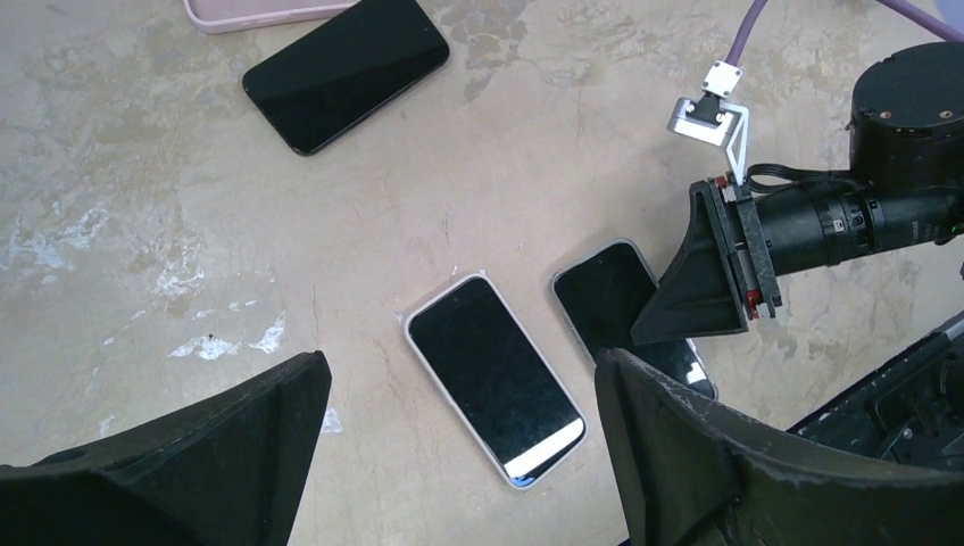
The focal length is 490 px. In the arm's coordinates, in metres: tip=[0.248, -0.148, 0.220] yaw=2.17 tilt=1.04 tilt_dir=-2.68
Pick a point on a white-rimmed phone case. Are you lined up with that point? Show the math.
White-rimmed phone case: at (473, 275)
Spot straight below the gripper: (411, 367)
Gap right in the picture ≈ 0.042 m
Gap up in the picture ≈ 0.066 m
Picture right, in the arm's axes = (cos(yaw), sin(yaw)) = (cos(2.17), sin(2.17)) = (-0.564, 0.826)
Picture up, in the arm's axes = (-sin(yaw), cos(yaw)) = (-0.826, -0.564)
Move = gap right × picture right + gap up × picture up = 0.042 × (-0.564, 0.826) + 0.066 × (-0.826, -0.564) = (-0.078, -0.003) m
Target = tip + move = (0.248, -0.148) + (-0.078, -0.003) = (0.170, -0.151) m
Distance to move = √((-0.078)² + (-0.003)²) = 0.078 m
Lined up (within 0.02 m)? 0.078 ≥ 0.02, so no
